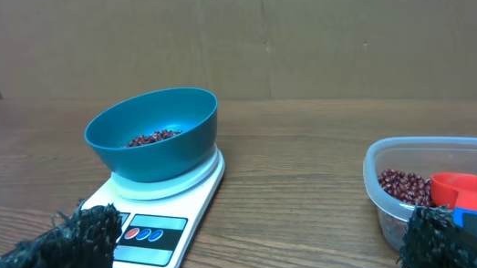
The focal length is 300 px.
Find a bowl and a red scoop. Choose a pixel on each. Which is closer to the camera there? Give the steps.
Bowl: at (180, 108), depth: about 46.1 cm
Red scoop: at (470, 191), depth: about 25.4 cm
Depths: 25.4 < 46.1
Answer: red scoop
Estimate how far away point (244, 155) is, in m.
0.461
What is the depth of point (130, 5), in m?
0.640
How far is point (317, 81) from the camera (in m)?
0.612
